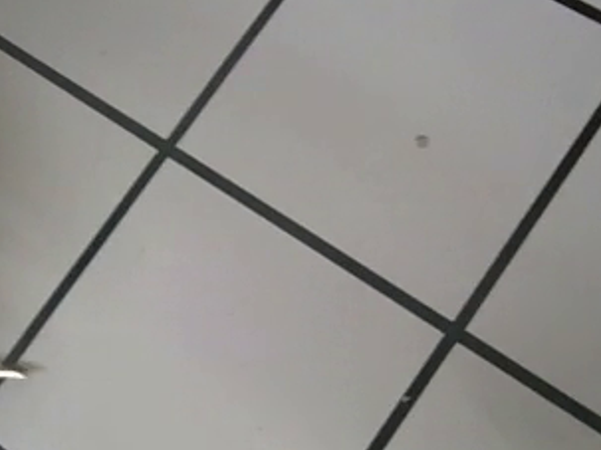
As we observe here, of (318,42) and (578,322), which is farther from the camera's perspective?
(318,42)

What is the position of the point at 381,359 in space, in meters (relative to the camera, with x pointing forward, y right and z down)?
(0.211, 0.022, 0.037)

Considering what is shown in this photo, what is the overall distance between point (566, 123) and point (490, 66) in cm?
2.7

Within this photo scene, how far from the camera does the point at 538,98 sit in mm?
229

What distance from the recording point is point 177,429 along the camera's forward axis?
0.210 metres

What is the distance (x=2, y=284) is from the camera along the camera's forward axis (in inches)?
9.00

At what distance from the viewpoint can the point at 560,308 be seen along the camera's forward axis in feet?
0.689

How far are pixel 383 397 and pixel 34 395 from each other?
0.099 metres

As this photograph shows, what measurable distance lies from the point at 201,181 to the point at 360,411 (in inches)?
3.19

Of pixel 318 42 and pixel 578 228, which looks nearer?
pixel 578 228

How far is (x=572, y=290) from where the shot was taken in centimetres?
21.1

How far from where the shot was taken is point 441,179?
225 millimetres

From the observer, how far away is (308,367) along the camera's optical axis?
21.2 centimetres

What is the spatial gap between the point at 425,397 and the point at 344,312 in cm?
3.2

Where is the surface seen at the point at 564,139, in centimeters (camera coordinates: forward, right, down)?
(22.4, 7.3, -2.3)

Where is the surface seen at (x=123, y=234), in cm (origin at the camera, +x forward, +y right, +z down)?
(22.9, -5.2, 0.3)

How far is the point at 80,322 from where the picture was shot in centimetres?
22.2

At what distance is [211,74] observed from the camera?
0.243 meters

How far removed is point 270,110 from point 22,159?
3.06 inches

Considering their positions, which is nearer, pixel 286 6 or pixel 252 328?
pixel 252 328
